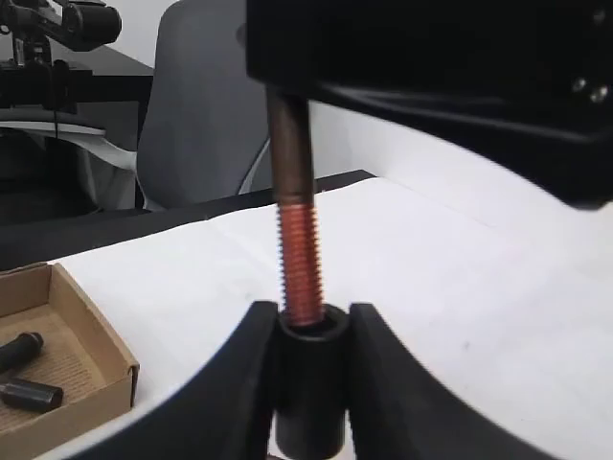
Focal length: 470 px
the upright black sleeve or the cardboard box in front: the upright black sleeve
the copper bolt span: 0.048m
